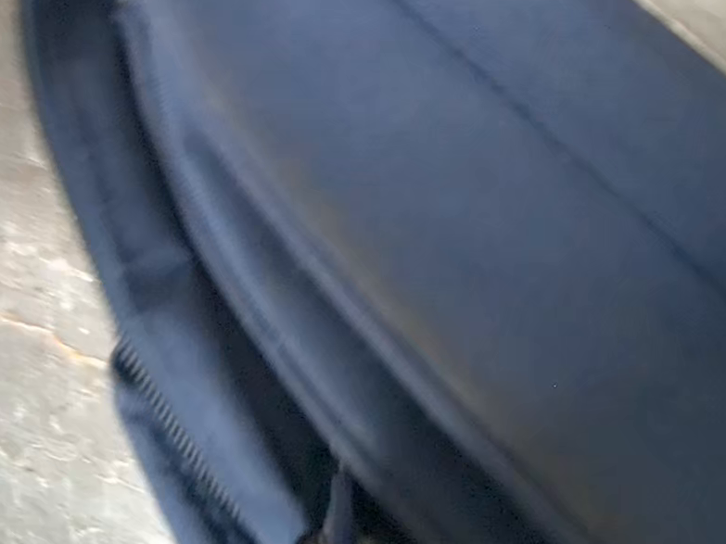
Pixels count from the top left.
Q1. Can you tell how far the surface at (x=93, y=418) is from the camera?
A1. 233mm.

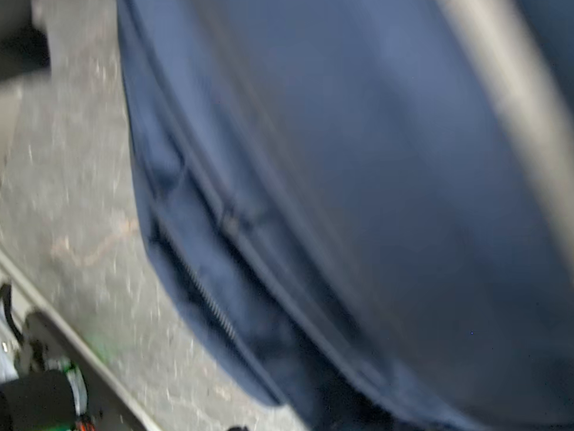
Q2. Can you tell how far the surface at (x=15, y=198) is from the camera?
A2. 490mm.

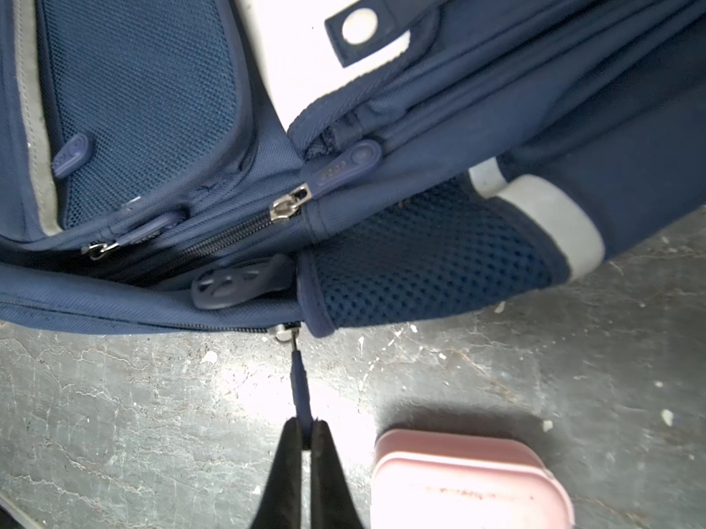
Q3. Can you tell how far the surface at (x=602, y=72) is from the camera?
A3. 112mm.

